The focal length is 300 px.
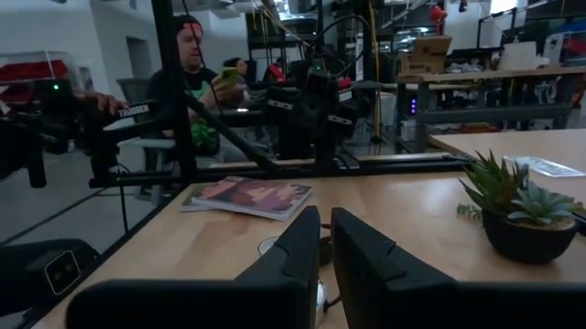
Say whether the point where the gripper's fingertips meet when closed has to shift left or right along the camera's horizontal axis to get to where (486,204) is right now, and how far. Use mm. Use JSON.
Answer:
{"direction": "right", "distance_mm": 243}

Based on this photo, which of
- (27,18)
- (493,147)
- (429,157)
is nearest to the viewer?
(429,157)

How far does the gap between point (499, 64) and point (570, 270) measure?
243.5 centimetres

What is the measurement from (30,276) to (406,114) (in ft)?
9.32

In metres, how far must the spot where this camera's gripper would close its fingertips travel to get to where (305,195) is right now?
0.52

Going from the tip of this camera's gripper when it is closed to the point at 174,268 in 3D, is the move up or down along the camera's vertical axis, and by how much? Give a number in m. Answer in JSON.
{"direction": "down", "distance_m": 0.127}

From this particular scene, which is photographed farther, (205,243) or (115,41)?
(115,41)

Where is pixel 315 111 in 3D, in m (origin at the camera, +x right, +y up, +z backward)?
(0.039, 0.105, -0.576)

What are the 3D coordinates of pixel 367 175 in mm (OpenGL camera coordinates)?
(179, -24, -738)

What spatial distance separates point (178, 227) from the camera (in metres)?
0.54

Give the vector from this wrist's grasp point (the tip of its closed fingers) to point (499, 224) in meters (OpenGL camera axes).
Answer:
(0.254, -0.057, -0.273)

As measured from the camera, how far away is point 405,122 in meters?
2.65

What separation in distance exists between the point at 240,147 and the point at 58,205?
7.699 ft

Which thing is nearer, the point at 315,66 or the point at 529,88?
the point at 315,66

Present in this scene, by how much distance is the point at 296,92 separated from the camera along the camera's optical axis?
57.7cm

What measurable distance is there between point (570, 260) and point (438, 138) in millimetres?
755

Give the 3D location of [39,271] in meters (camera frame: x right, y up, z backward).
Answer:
(-0.309, -0.128, -0.357)

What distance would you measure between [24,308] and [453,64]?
2.73 meters

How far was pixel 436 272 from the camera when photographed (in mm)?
62

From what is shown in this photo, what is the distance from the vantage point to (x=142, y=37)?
4.43m

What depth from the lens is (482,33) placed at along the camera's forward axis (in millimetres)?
4118

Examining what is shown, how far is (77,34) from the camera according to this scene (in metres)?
3.59

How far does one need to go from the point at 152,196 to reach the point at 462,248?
2.293 feet

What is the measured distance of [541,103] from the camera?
2413mm

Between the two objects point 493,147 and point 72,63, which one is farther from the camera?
point 72,63

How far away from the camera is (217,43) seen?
437.1cm

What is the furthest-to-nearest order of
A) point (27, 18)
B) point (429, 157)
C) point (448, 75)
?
point (27, 18), point (448, 75), point (429, 157)
